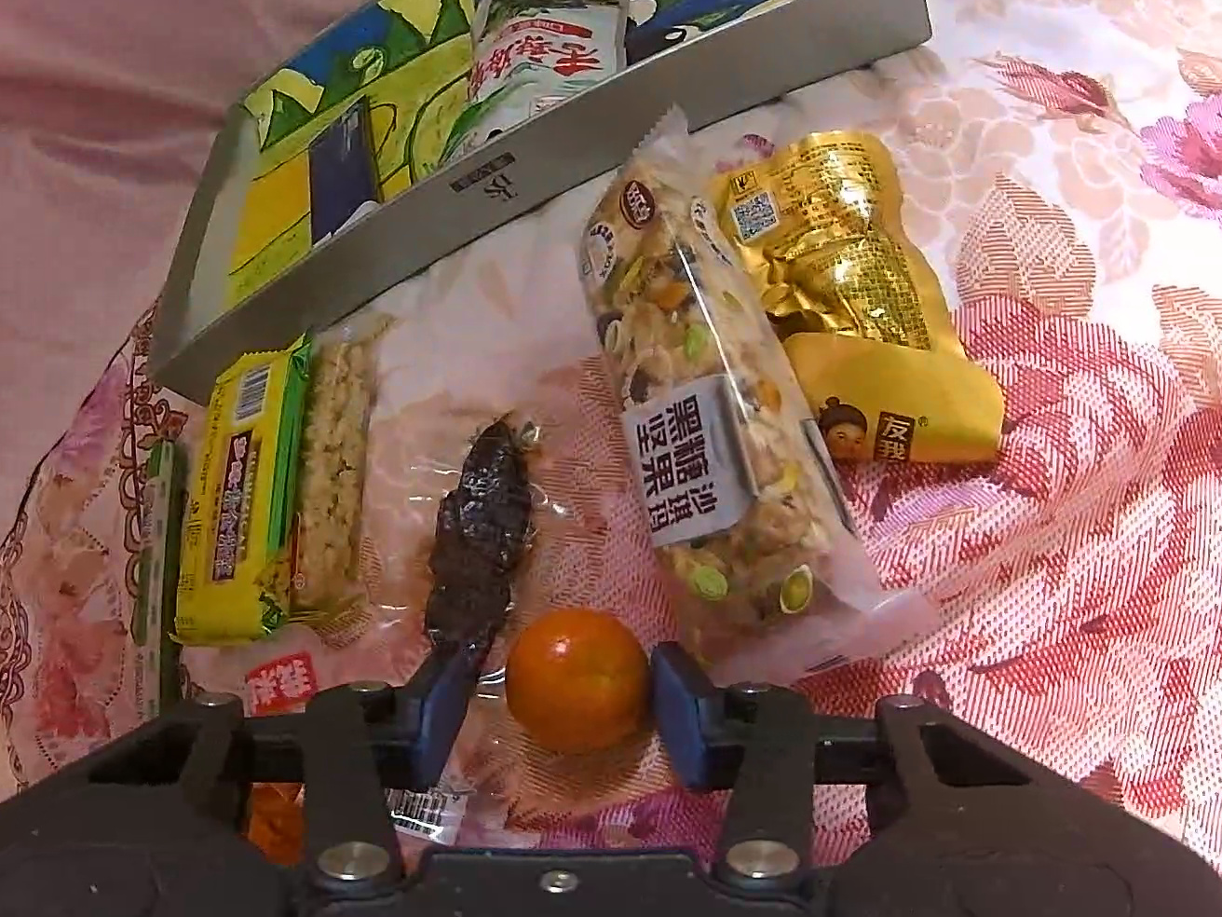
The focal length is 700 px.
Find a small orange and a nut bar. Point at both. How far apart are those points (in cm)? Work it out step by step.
Small orange: pixel (577, 679), depth ≈ 13.1 cm
Nut bar: pixel (711, 446), depth ≈ 13.6 cm
Offset across the image ≈ 5.2 cm
Depth offset = 13.6 - 13.1 = 0.5 cm
Distance = √(offset across the image² + depth offset²) = √(5.2² + 0.5²) = 5.2 cm
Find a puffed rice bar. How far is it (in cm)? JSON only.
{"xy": [338, 484], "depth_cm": 22.0}
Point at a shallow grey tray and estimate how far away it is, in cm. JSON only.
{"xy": [552, 157], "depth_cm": 21.6}
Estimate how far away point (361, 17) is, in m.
0.358
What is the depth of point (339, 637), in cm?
20.8
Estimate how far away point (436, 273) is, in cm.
25.1
